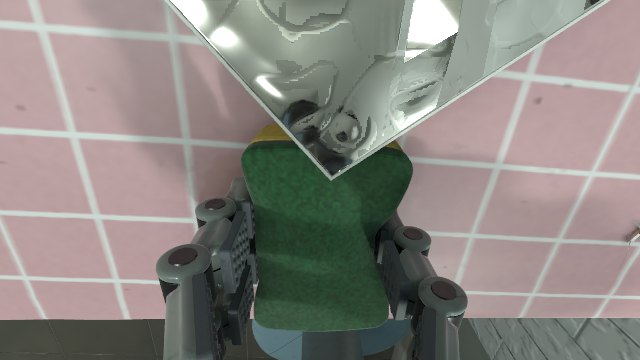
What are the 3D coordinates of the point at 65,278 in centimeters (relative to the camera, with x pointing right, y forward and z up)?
(-14.5, 16.9, -5.6)

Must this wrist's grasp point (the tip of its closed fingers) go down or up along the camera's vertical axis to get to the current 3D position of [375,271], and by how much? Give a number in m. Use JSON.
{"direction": "down", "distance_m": 0.020}

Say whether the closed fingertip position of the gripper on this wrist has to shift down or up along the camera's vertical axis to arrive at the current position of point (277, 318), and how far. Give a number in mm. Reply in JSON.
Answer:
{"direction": "down", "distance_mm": 45}

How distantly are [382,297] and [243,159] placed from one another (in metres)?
0.090

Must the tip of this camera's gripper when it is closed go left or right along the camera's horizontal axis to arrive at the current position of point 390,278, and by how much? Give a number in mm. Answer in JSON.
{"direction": "right", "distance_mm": 28}

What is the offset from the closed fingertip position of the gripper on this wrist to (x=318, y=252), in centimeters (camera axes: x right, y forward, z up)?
(0.1, -1.9, -0.9)

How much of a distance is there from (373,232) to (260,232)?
4.7cm

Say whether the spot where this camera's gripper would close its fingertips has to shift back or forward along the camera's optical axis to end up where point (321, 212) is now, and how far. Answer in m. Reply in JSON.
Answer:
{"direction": "back", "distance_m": 0.028}

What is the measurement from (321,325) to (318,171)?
0.267ft

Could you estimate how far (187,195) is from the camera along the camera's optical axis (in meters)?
0.149

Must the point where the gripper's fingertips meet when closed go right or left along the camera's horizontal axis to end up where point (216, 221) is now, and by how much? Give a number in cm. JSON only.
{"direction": "left", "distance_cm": 3.5}

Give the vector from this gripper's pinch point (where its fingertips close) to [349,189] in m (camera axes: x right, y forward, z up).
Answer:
(0.013, -0.032, 0.018)

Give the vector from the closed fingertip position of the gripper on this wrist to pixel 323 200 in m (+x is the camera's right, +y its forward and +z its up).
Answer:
(0.003, -0.030, 0.014)

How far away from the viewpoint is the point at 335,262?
128 millimetres

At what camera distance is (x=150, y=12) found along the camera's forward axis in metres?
0.115

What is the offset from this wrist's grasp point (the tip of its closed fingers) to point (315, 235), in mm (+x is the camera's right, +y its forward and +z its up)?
(0, -23, -1)

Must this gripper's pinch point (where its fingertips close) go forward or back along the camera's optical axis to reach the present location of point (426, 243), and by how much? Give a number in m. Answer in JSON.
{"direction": "back", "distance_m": 0.027}

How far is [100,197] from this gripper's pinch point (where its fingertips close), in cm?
10.8

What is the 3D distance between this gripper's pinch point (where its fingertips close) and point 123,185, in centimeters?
9.6

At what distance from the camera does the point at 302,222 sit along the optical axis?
4.68 inches
